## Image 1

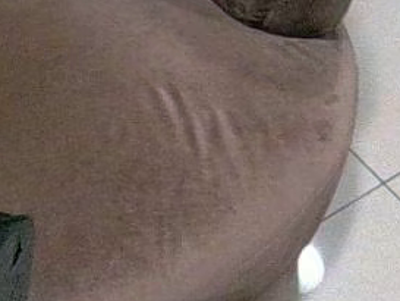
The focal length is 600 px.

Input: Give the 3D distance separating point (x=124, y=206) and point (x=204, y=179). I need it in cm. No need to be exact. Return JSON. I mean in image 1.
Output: {"value_cm": 7}
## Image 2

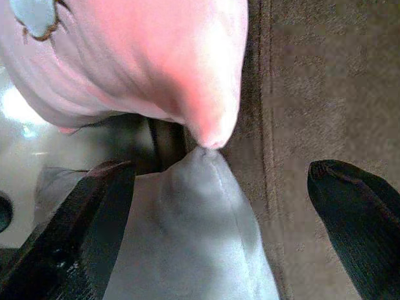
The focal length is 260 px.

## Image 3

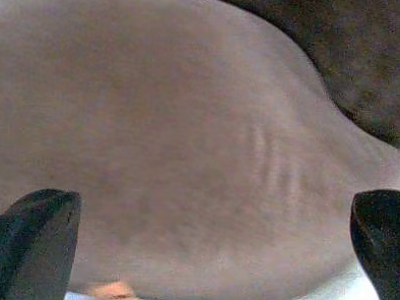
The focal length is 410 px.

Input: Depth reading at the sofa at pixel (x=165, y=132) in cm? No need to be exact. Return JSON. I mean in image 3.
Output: {"value_cm": 47}
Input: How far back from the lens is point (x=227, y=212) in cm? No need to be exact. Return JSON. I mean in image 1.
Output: {"value_cm": 51}
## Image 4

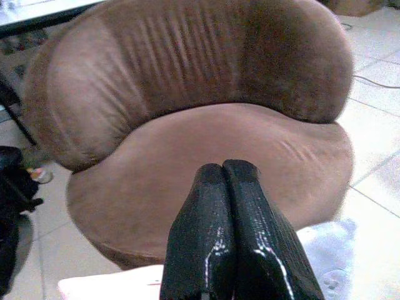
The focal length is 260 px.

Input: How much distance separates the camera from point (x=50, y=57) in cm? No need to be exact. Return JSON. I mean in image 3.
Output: {"value_cm": 51}
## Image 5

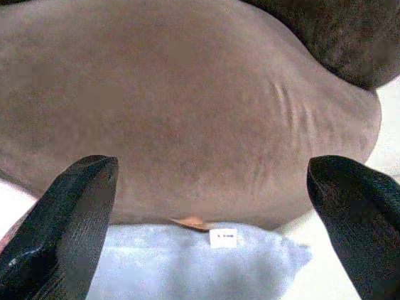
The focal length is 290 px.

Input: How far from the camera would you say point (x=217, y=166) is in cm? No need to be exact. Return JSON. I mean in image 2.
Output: {"value_cm": 12}
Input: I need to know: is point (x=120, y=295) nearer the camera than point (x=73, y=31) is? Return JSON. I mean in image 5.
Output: {"value": true}
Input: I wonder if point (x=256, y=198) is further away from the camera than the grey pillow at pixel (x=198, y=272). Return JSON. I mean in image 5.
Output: {"value": true}
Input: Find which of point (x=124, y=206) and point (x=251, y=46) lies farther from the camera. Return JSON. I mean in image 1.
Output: {"value": "point (x=251, y=46)"}
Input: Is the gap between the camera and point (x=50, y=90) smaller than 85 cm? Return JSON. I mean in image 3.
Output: {"value": true}
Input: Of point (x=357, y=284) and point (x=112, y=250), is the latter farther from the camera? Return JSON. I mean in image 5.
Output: {"value": true}
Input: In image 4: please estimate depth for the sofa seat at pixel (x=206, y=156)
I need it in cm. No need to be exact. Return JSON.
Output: {"value_cm": 64}
